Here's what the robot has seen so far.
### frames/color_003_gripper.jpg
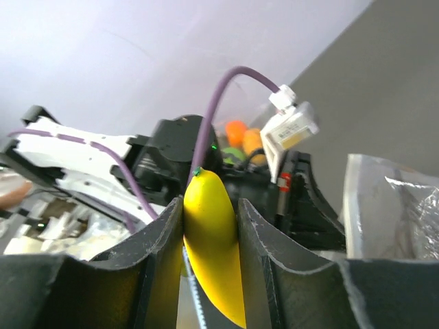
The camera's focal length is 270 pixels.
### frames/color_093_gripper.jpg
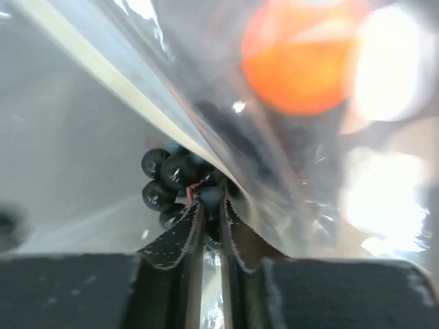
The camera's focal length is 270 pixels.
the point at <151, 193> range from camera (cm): 15.0
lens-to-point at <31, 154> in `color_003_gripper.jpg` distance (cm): 38.5
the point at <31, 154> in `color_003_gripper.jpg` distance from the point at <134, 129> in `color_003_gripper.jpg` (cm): 40.4
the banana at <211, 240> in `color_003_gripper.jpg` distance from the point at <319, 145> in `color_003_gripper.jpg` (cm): 48.0
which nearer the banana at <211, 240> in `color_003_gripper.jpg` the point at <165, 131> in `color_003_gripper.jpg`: banana at <211, 240> in `color_003_gripper.jpg`
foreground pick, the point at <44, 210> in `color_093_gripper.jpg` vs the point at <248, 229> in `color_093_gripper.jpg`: point at <248, 229> in `color_093_gripper.jpg`
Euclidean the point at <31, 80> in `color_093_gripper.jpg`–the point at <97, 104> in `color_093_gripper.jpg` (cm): 6.3
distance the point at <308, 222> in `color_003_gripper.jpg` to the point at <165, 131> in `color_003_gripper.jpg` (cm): 17.9
